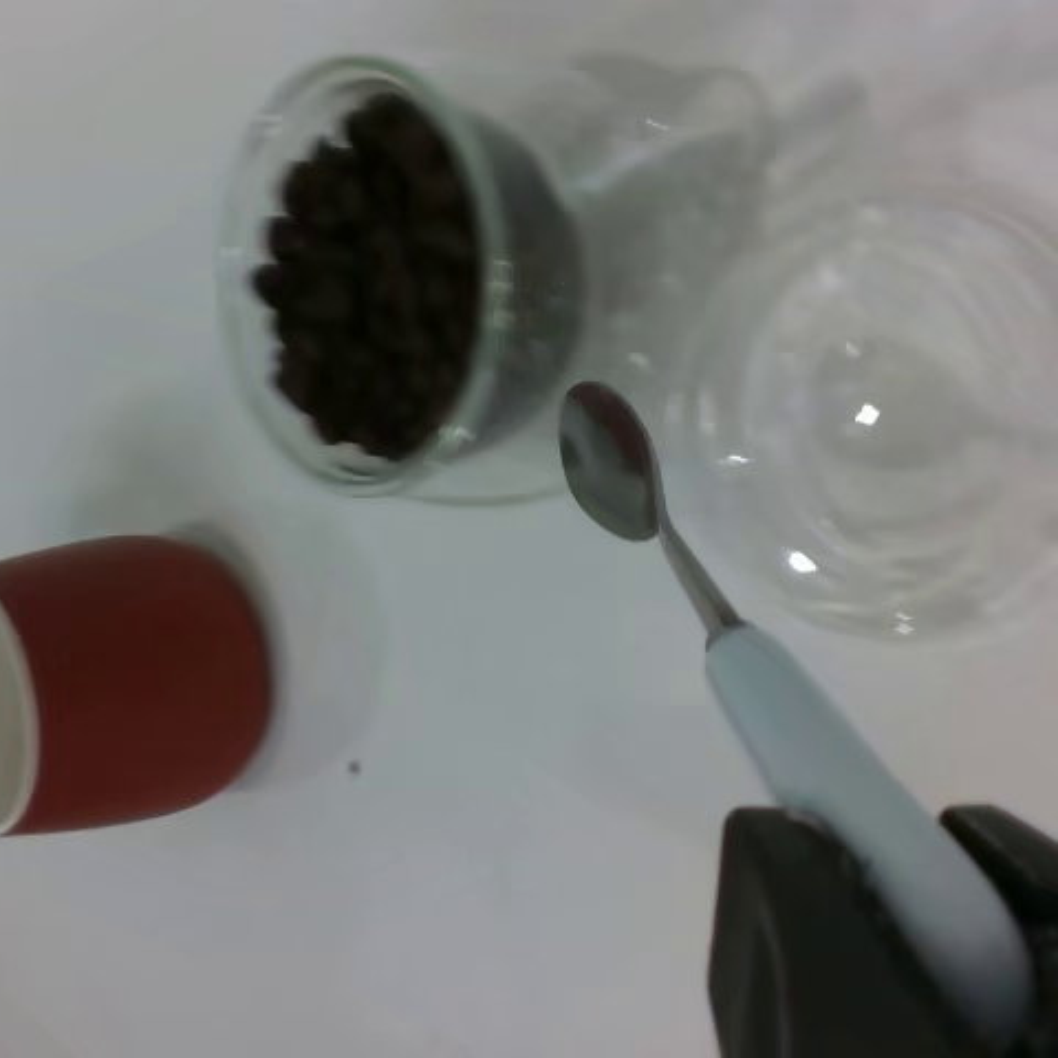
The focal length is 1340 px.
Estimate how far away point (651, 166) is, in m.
0.316
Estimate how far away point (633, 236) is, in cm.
32.1
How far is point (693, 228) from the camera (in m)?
0.310
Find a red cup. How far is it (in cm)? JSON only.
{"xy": [95, 673], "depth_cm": 39.0}
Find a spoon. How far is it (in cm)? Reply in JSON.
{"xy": [981, 946], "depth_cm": 11.4}
